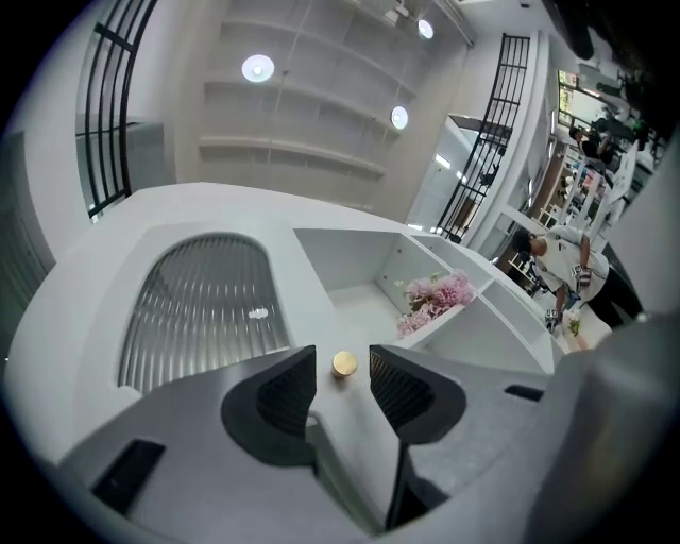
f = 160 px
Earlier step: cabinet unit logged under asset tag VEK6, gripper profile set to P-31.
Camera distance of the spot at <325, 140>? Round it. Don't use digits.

Three hundred forty-nine centimetres.

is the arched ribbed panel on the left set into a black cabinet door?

No, the arched ribbed panel is set into a white door.

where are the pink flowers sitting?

The pink flowers are in an open compartment of the white cabinet.

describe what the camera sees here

A two-jawed gripper is lined up with a small gold knob on a white cabinet that has a ribbed arched panel and open compartments, with people working in a bright room off to the right.

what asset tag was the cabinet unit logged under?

The cabinet unit was logged under asset tag VEK6.

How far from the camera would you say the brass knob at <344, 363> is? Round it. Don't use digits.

Twelve centimetres.

